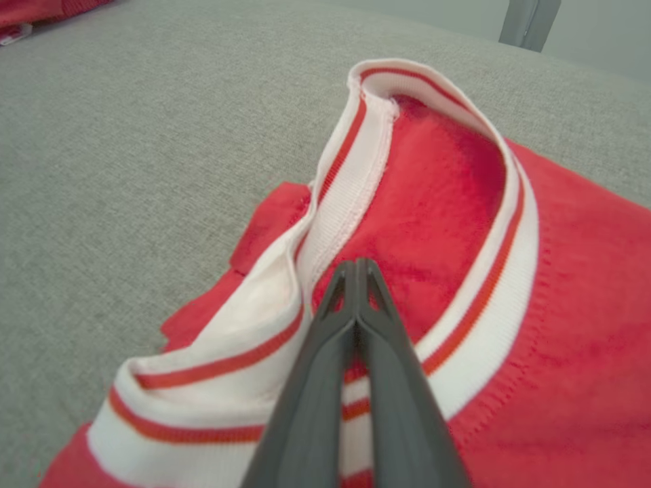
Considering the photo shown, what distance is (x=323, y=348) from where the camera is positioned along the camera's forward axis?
0.071 meters

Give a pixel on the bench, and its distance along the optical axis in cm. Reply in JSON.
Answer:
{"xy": [81, 136], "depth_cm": 18.3}

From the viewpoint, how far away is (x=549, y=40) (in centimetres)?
49.4

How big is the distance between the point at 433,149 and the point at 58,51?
12.03 inches

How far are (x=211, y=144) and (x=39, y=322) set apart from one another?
103 mm

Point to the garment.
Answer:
(588, 306)

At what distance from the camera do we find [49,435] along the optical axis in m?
0.101

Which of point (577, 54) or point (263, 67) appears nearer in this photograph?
point (263, 67)

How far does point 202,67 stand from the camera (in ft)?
0.733

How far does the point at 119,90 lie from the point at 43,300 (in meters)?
0.145

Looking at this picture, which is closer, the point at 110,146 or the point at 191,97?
the point at 110,146

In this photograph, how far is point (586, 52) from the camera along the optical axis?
476mm

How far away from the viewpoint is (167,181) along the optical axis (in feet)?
0.512

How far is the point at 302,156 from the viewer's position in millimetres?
160

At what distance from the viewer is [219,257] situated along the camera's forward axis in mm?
129

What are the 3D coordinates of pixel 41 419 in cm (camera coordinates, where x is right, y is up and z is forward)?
(-8.9, -5.5, 10.4)

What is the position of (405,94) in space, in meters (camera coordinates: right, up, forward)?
(0.030, 0.056, 0.123)

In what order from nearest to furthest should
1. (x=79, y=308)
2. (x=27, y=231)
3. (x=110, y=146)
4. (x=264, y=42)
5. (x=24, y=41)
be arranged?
(x=79, y=308) → (x=27, y=231) → (x=110, y=146) → (x=264, y=42) → (x=24, y=41)

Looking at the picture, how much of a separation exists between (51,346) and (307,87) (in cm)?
17.7
